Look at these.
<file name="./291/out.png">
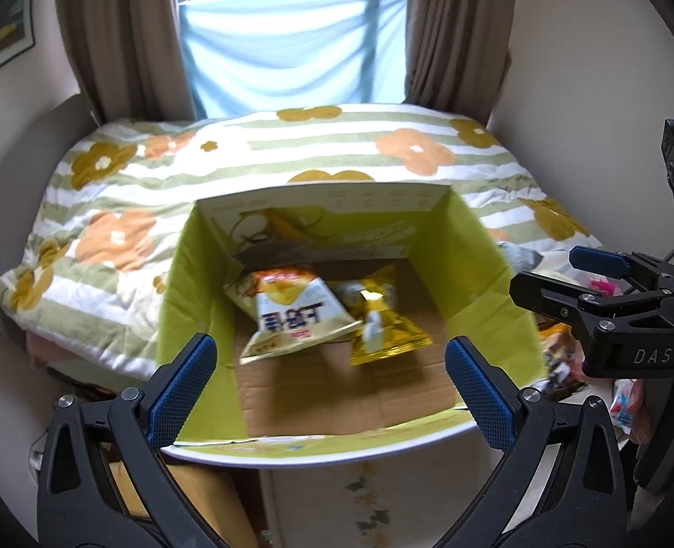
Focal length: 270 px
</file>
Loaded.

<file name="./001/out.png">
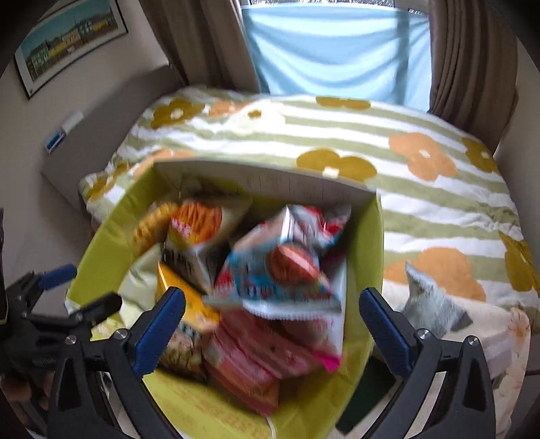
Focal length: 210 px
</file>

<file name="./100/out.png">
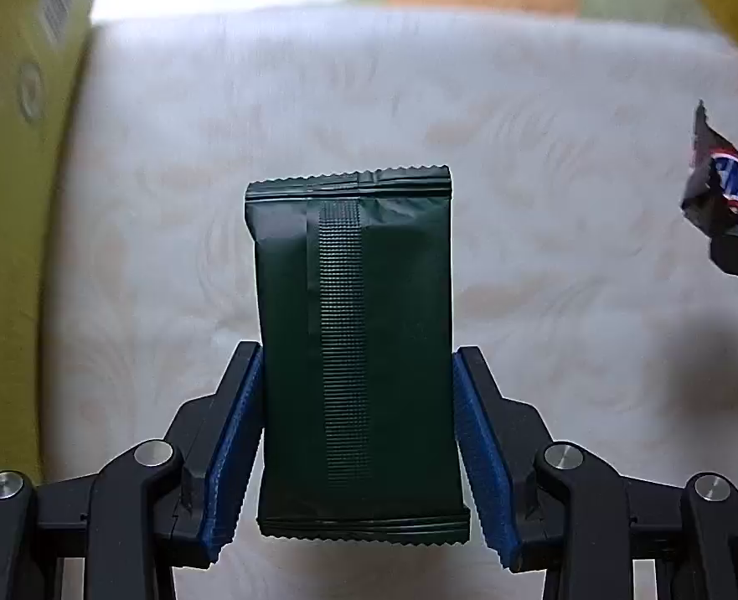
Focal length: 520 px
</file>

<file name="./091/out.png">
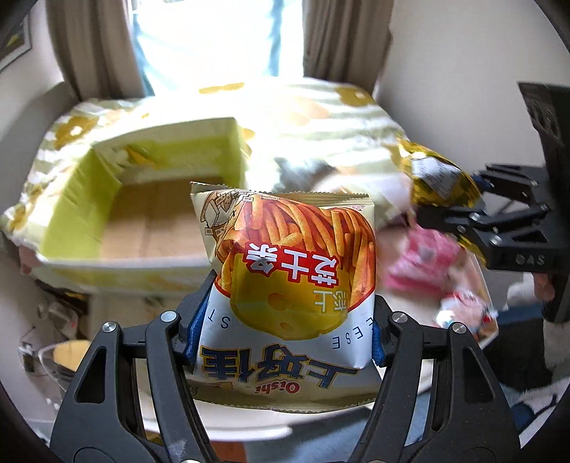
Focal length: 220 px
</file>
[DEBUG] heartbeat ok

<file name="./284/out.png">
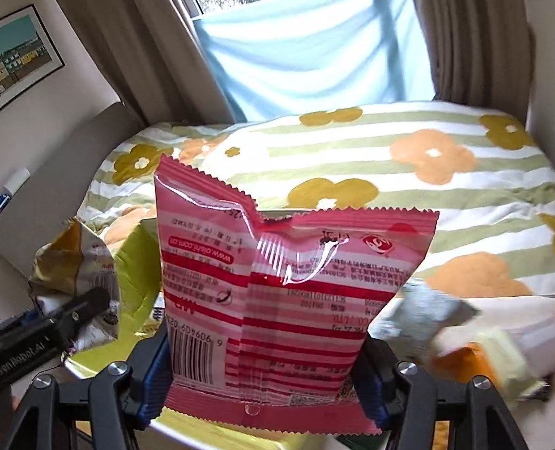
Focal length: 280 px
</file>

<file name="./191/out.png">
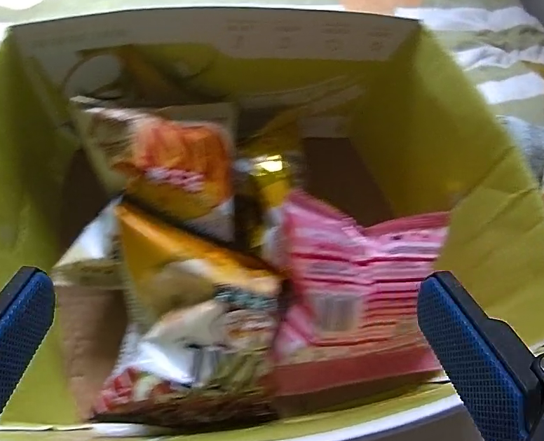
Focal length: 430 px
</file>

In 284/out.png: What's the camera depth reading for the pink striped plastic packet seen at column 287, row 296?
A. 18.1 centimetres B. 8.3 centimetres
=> B. 8.3 centimetres
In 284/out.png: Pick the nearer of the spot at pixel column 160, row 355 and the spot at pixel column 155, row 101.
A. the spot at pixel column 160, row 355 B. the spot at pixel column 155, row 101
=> A. the spot at pixel column 160, row 355
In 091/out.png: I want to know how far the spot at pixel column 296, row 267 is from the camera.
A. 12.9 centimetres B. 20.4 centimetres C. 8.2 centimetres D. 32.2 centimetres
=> C. 8.2 centimetres
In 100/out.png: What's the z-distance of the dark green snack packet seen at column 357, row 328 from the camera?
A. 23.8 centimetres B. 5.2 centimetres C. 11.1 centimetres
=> C. 11.1 centimetres
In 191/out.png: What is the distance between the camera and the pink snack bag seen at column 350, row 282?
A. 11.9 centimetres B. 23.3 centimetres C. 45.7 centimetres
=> B. 23.3 centimetres
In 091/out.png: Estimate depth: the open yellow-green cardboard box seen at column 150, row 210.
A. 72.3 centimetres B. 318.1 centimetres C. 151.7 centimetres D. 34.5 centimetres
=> D. 34.5 centimetres
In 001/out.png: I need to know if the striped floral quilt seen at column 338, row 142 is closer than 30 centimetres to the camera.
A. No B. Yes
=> A. No
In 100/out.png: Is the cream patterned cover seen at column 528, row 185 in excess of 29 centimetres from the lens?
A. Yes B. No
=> B. No
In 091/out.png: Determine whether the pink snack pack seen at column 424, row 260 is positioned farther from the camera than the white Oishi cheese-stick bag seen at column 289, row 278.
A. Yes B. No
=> A. Yes
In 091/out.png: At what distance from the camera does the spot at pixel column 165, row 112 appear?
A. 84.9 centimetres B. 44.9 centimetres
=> A. 84.9 centimetres
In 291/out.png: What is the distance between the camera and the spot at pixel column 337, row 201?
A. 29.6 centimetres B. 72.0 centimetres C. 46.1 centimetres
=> A. 29.6 centimetres
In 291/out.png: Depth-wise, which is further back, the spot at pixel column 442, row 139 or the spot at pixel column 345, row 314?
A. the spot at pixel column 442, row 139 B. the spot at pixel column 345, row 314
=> A. the spot at pixel column 442, row 139
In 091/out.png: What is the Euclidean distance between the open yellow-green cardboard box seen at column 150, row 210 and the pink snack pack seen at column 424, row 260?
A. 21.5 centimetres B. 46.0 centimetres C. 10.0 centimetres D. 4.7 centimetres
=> B. 46.0 centimetres
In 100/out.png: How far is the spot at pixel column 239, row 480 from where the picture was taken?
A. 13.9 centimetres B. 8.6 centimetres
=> B. 8.6 centimetres
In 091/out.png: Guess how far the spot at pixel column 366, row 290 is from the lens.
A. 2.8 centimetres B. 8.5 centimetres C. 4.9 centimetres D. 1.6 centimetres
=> B. 8.5 centimetres
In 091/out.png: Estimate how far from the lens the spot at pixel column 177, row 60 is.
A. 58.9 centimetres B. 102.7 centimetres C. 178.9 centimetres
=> B. 102.7 centimetres
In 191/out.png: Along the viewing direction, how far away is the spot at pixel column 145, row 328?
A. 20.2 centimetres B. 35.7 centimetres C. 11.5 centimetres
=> A. 20.2 centimetres
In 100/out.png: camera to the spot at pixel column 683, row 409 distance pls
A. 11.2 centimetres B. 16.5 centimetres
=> B. 16.5 centimetres
